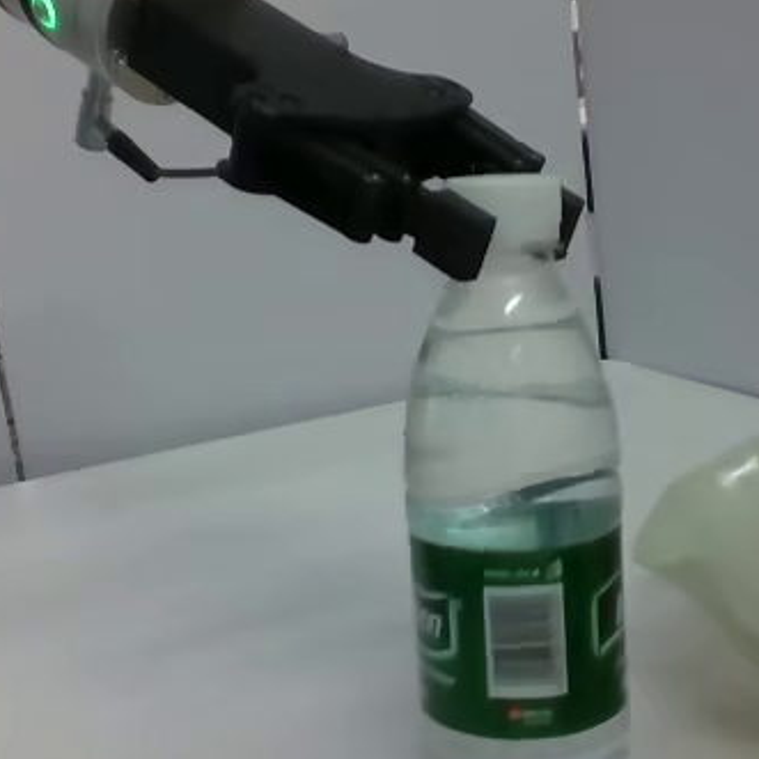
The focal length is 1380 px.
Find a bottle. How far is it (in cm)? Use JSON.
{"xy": [514, 608], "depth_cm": 37.3}
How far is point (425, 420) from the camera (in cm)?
37.7
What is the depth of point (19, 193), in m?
0.830
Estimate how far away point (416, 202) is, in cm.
36.8
